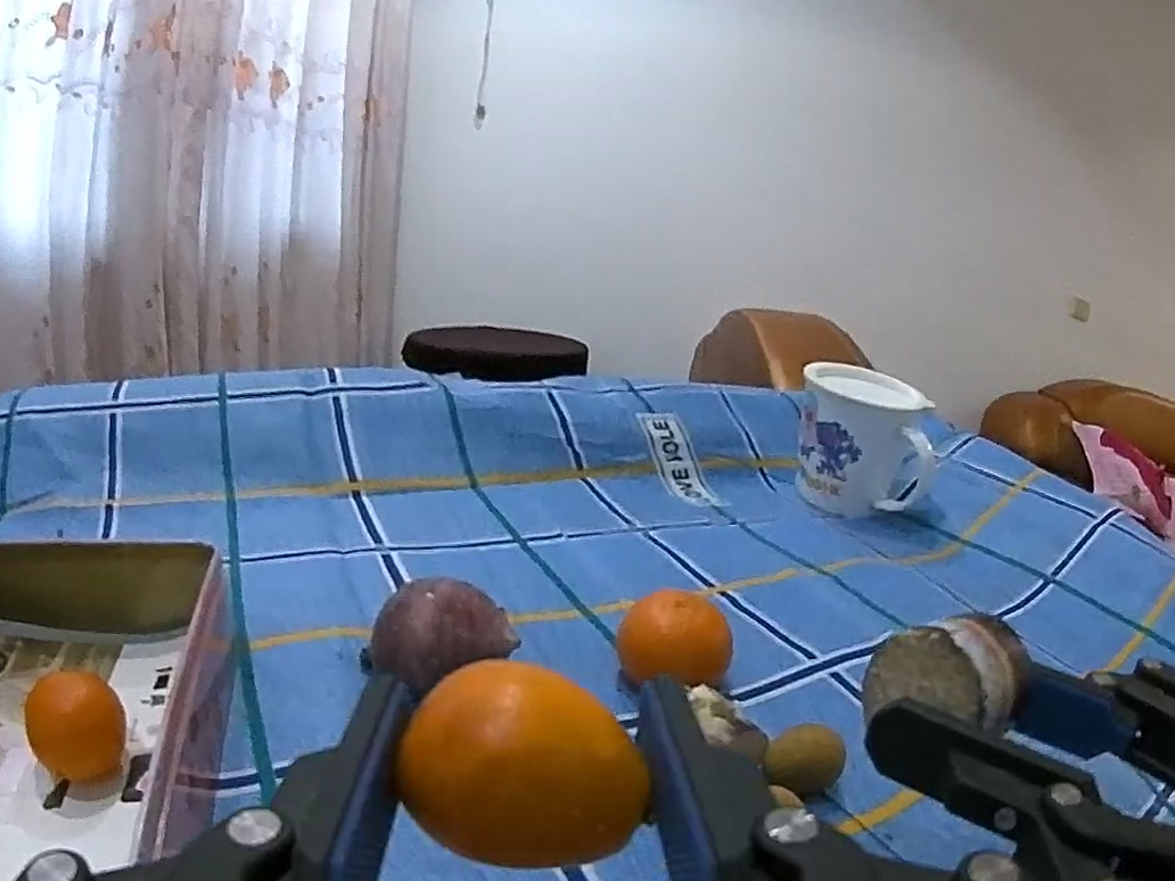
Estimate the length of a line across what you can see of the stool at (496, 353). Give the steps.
Physical size ≈ 58.6 cm
Edge pixels: (403, 345), (587, 362)
Size in the image = √((587 - 403)² + (362 - 345)²) = 185 px
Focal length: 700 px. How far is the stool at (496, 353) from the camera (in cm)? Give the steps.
Depth = focal length · physical size / size in the image = 700 · 58.6 / 185 = 221.7 cm
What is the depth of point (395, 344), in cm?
263.5
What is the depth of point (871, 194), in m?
2.19
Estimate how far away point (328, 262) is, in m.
2.04
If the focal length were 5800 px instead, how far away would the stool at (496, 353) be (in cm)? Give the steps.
Depth = focal length · physical size / size in the image = 5800 · 58.6 / 185 = 1837.2 cm
